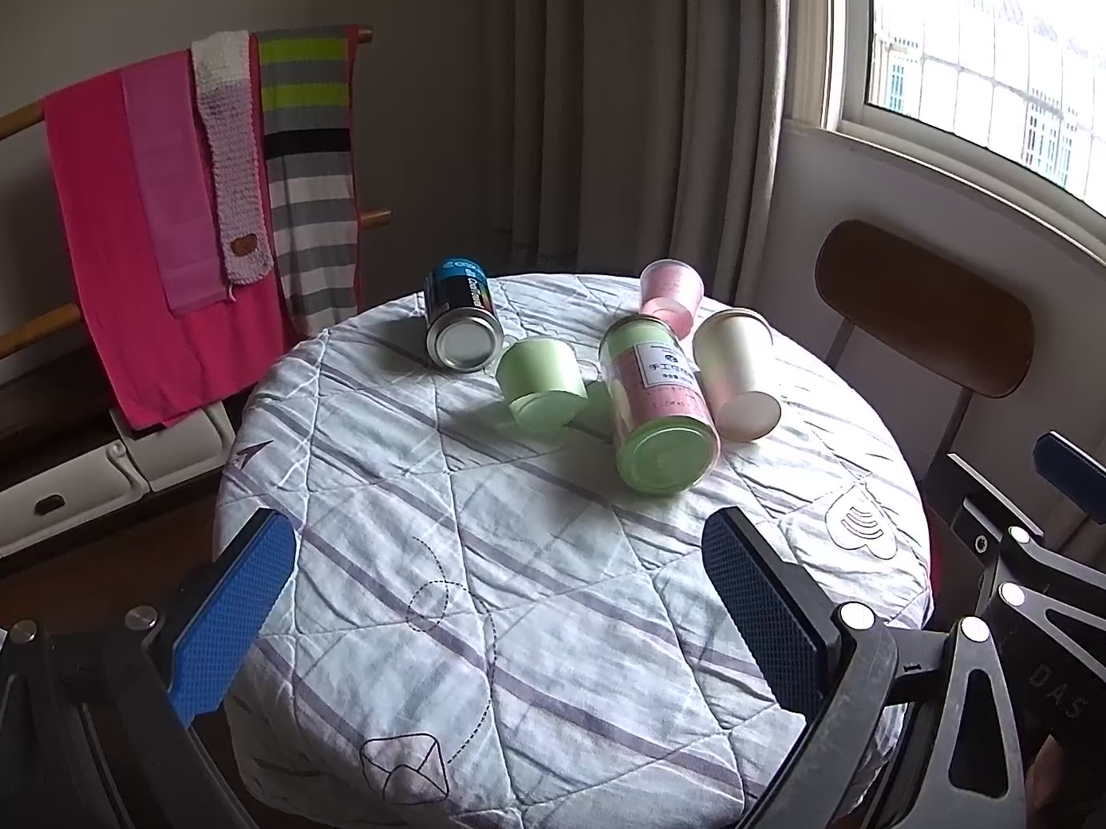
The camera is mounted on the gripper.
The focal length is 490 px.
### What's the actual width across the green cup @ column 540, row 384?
5.7 centimetres.

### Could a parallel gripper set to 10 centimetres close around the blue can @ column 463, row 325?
Yep.

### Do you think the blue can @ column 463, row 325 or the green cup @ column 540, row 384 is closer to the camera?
The green cup.

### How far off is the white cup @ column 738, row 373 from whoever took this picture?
32.9 centimetres.

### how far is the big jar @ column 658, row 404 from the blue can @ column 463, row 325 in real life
17.7 centimetres.

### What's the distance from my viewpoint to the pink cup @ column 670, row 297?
43.2 centimetres.

